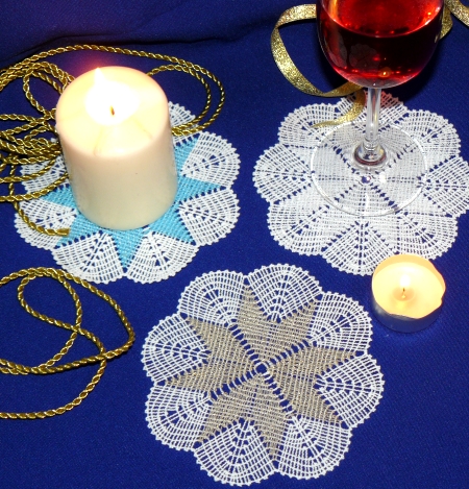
what length is the white pillar candle at [118, 146]
A) 16 cm B) 32 cm C) 8 cm
=> C
Width across the white lace doily at [262, 375], please.
A) 6 cm B) 12 cm
=> B
The white pillar candle at [118, 146]: how wide?
A) 8 cm B) 4 cm C) 6 cm
=> C
